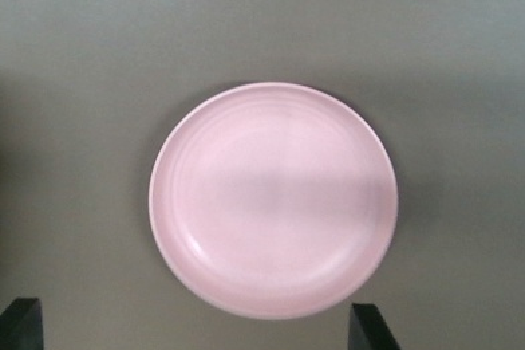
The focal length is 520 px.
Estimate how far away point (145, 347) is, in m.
0.47
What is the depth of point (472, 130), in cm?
42.1
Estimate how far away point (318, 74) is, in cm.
41.7
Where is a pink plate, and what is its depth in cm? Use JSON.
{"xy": [273, 199], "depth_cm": 43.7}
